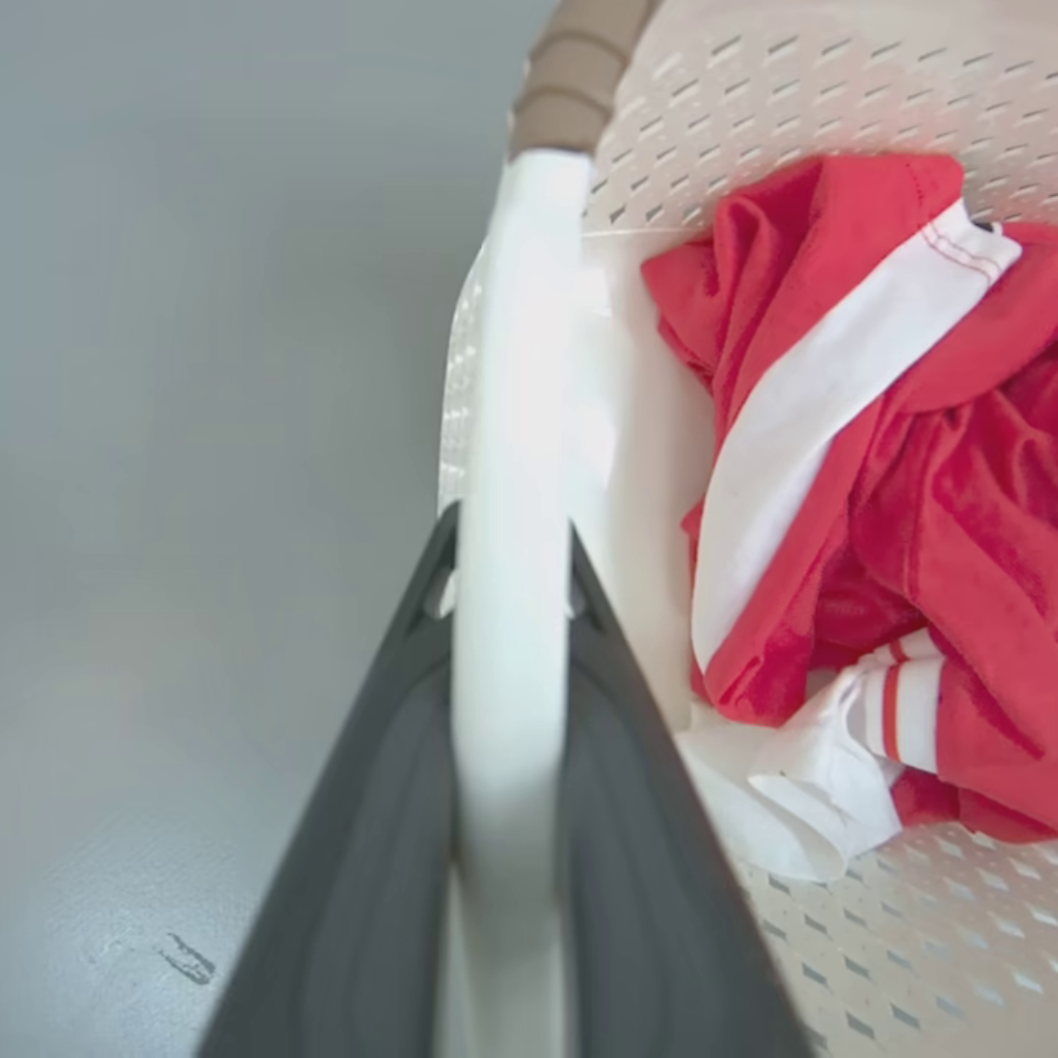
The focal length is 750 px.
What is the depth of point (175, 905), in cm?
21.8
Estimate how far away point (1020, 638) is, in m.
0.17
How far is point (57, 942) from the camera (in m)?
0.21
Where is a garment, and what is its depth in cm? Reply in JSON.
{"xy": [982, 411], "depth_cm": 17.4}
